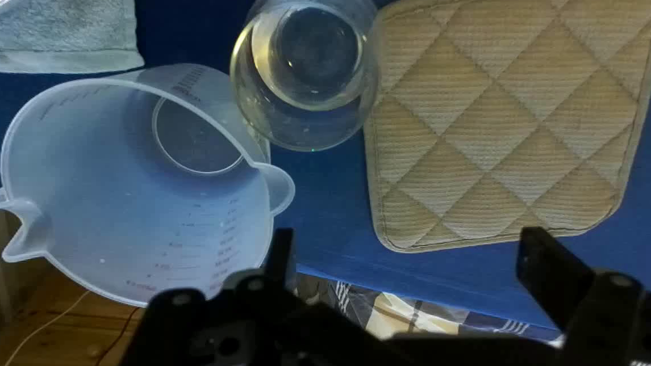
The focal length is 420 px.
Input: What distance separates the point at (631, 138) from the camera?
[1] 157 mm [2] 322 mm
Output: 2
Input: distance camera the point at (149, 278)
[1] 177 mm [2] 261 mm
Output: 2
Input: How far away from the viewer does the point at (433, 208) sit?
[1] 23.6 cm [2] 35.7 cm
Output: 2
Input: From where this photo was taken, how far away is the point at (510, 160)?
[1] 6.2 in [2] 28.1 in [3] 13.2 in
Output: 3
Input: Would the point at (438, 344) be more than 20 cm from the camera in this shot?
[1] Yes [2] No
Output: 2
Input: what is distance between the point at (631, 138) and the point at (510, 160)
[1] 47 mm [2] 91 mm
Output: 2
